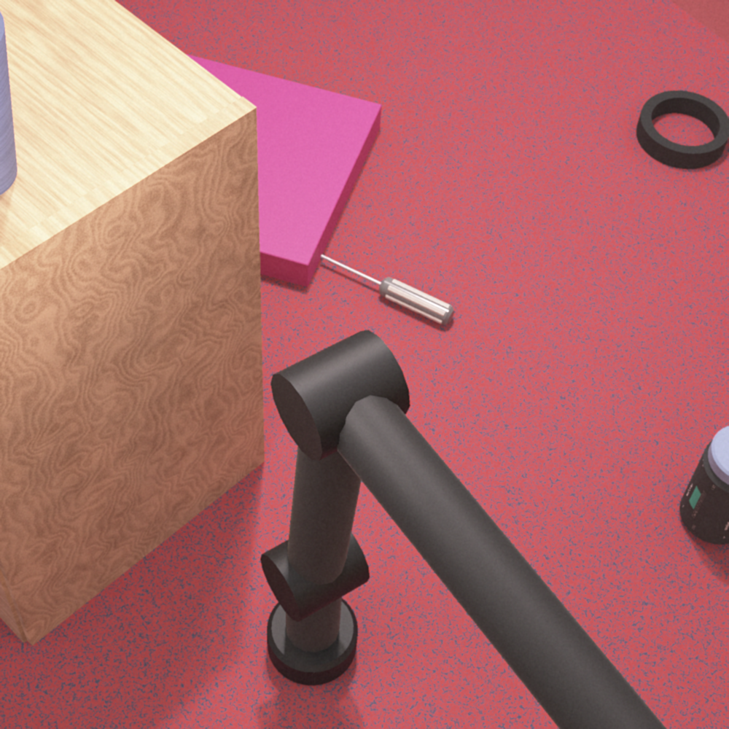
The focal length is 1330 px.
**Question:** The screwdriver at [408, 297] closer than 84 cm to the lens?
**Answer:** no

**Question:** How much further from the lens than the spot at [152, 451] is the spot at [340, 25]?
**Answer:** Close to 52.7 cm.

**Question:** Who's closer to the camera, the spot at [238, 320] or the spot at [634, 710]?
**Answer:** I'd say the spot at [634, 710].

